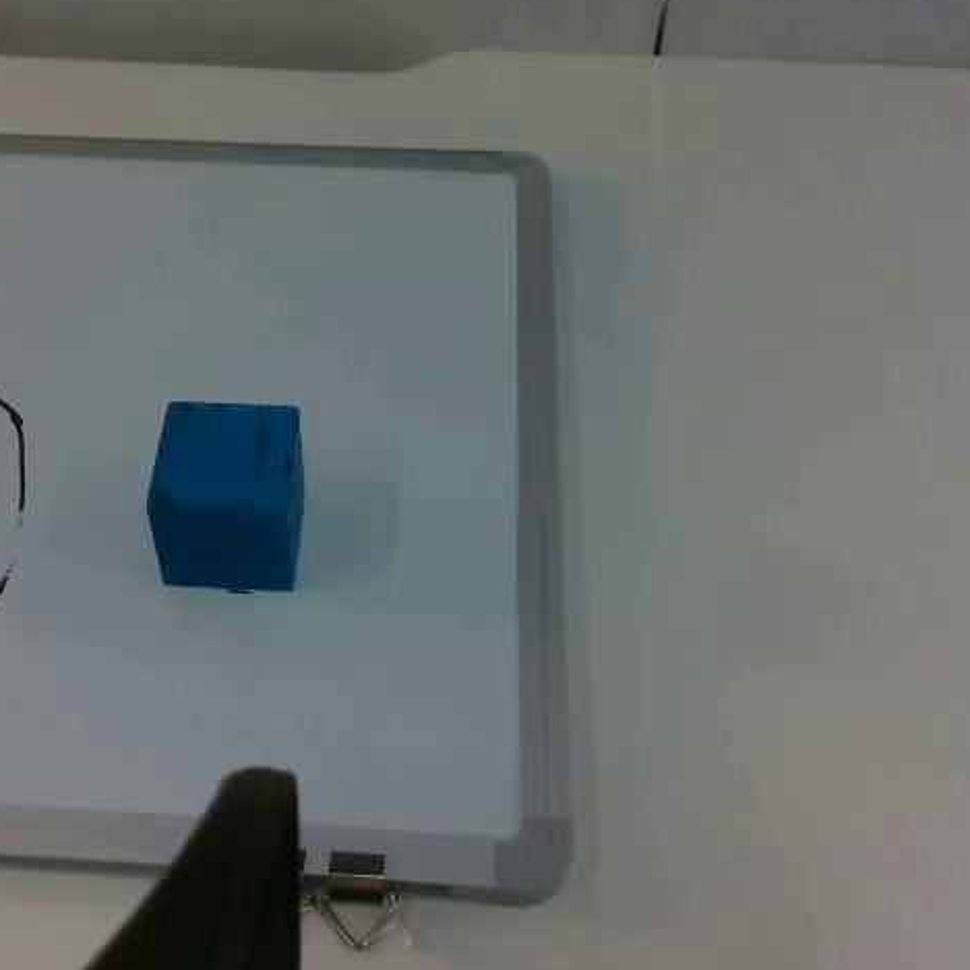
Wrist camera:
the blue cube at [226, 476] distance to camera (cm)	44.1
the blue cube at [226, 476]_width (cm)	5.5
